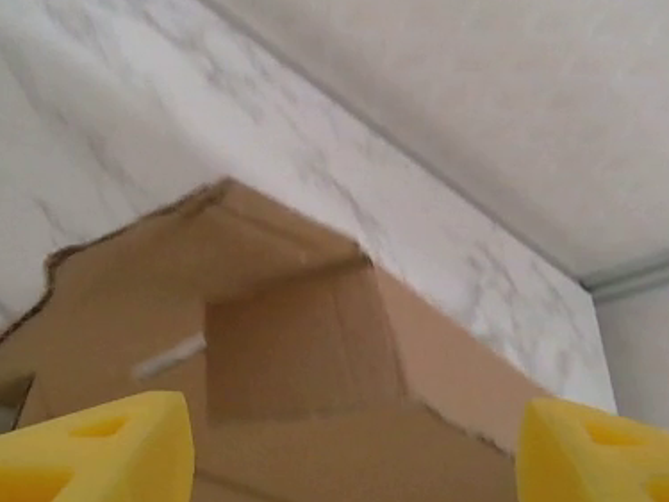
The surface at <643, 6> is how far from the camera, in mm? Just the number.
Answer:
488
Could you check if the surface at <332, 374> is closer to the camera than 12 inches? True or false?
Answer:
True.
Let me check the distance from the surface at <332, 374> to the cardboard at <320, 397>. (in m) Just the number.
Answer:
0.007
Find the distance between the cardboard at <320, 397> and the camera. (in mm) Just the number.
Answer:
194
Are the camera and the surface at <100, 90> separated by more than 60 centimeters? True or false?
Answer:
False.
